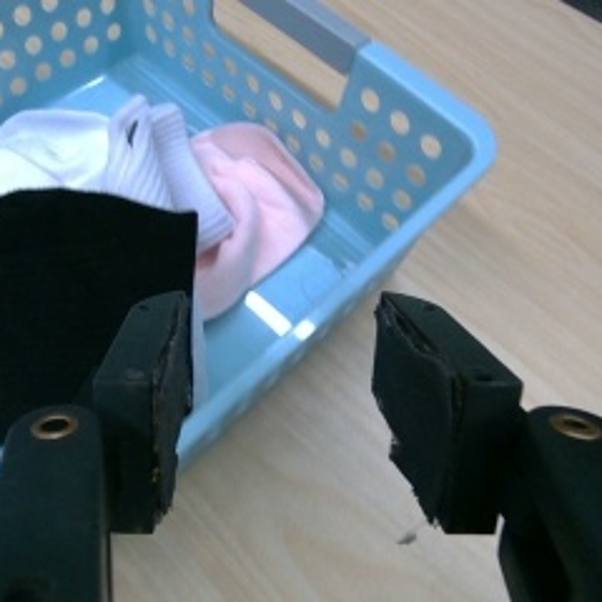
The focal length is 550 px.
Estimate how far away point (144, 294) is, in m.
0.19
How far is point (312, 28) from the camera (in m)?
0.21
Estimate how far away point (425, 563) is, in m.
0.20
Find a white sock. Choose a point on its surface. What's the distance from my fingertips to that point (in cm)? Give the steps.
Where the fingertips would meet: pixel (278, 332), depth ≈ 11.2 cm
White sock: pixel (194, 194), depth ≈ 23.5 cm
Ahead = object depth - fingertip depth = 23.5 - 11.2 = 12.3 cm
Right of the fingertips ≈ -2.6 cm
Down from the fingertips ≈ -5.2 cm
Distance = √(ahead² + right² + down²) = √(12.3² + (-2.6)² + (-5.2)²) = 13.6 cm
